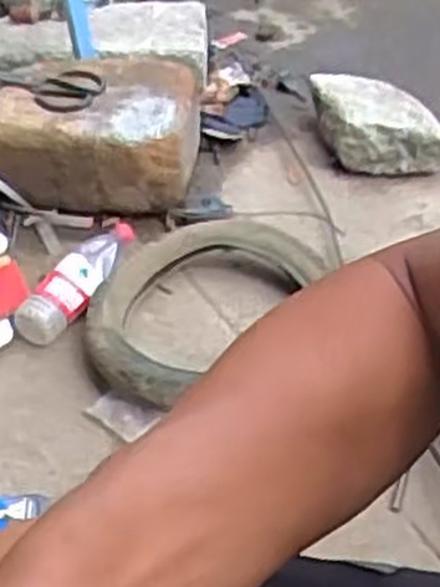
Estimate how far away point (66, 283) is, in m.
1.385
